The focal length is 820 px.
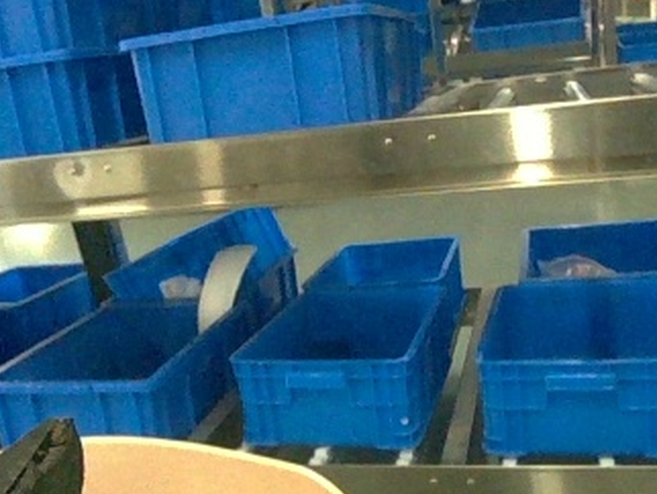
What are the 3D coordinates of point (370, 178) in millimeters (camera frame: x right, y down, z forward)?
(57, -92, 1113)

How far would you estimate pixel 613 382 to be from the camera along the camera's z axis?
4.005ft

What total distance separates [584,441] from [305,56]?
2.391 feet

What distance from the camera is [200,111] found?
115.6 cm

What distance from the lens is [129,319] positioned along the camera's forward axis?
6.090ft

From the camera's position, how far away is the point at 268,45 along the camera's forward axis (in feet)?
3.622

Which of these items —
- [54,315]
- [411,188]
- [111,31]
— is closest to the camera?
[411,188]

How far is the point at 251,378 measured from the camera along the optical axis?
1.416 meters

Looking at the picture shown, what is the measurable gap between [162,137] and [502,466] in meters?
0.715

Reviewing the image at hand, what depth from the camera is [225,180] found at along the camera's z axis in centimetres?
116.0

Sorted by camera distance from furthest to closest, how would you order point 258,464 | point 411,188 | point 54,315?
point 54,315
point 411,188
point 258,464

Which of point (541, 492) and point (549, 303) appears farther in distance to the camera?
point (549, 303)

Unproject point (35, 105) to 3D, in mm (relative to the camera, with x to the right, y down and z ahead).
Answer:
(-435, -210, 1219)

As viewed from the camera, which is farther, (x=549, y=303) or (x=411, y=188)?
(x=549, y=303)

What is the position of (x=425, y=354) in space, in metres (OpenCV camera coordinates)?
(0.172, 0.191, 1.439)

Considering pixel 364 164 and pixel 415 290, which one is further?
pixel 415 290

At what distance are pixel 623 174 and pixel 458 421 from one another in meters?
0.557

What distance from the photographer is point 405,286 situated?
5.663ft

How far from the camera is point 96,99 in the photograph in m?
1.260

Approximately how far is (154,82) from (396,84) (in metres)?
0.353

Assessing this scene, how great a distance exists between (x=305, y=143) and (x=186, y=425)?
2.078ft

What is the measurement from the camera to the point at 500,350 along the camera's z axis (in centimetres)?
151.5

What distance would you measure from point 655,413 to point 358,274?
1029 mm
